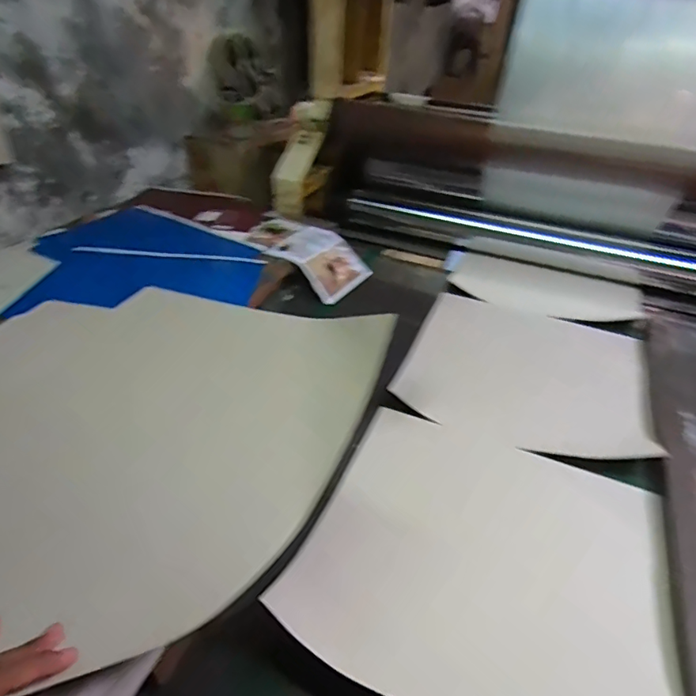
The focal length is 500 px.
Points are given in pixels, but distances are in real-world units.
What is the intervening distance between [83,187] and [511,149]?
108.2 centimetres

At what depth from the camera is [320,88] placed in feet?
4.555

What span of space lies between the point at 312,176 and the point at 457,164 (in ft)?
1.516

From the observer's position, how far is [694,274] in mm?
1217

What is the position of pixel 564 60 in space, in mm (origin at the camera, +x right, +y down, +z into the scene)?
(501, -666, 1158)

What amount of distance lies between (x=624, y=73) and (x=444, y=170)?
20.67 inches

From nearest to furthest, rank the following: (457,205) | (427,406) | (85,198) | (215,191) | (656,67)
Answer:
(427,406), (656,67), (85,198), (457,205), (215,191)

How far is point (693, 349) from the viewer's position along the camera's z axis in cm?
105.0

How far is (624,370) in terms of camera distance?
0.991 meters

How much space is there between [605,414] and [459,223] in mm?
736

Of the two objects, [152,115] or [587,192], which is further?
[152,115]

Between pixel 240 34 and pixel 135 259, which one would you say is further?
pixel 240 34

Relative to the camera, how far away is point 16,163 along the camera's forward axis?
1.104 meters

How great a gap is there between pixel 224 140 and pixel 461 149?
0.759 meters

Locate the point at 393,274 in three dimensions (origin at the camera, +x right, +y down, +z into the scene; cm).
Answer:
(11.7, -18.8, 128.5)

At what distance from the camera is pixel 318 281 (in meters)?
1.168

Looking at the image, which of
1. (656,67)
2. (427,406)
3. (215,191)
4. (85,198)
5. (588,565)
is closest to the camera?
(588,565)

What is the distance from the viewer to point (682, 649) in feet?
1.844

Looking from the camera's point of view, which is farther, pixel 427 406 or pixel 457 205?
pixel 457 205

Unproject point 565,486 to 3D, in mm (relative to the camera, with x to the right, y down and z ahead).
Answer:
(328, 209, 756)

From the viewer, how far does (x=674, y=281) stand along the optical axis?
1246mm

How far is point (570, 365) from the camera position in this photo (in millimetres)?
1001

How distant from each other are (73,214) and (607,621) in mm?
1394
